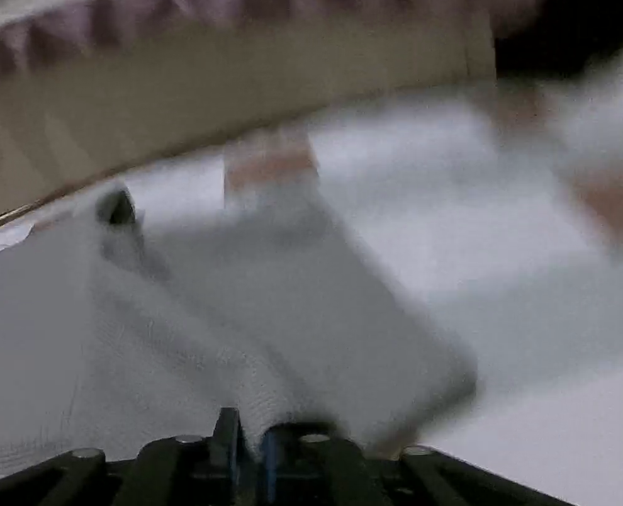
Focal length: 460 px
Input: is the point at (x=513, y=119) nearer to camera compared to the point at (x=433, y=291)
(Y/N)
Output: N
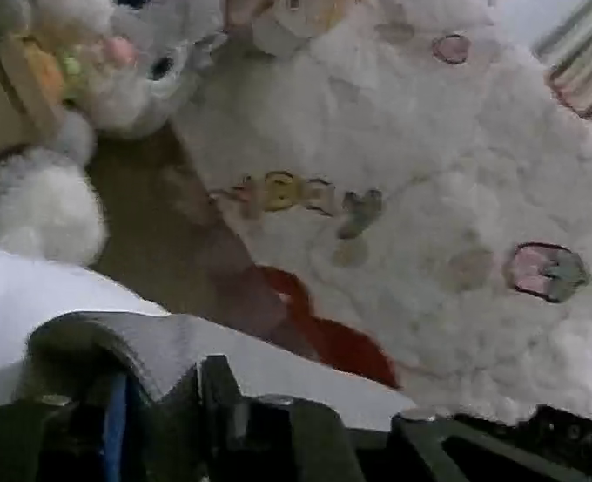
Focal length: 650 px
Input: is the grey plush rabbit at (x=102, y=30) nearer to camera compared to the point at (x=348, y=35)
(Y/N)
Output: Y
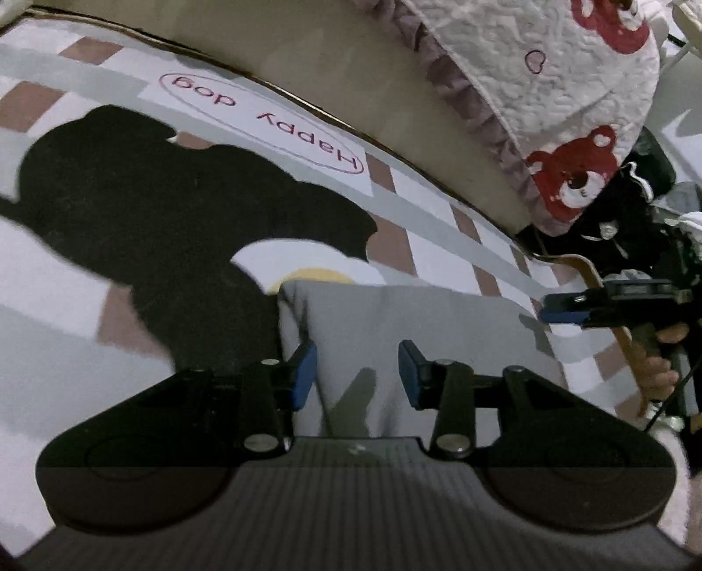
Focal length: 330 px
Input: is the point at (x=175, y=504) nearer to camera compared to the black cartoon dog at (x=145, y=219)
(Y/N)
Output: Y
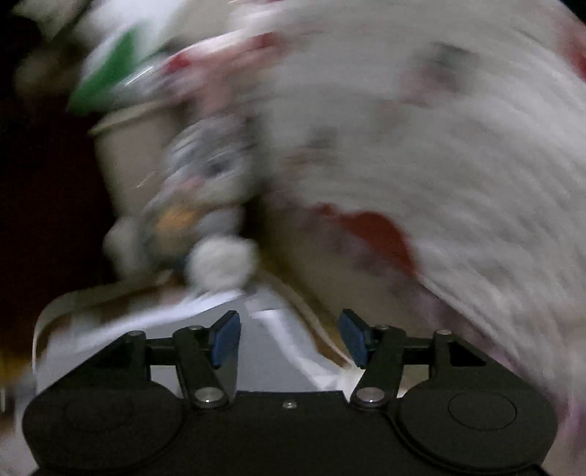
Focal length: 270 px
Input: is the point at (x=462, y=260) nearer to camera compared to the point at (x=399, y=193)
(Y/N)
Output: Y
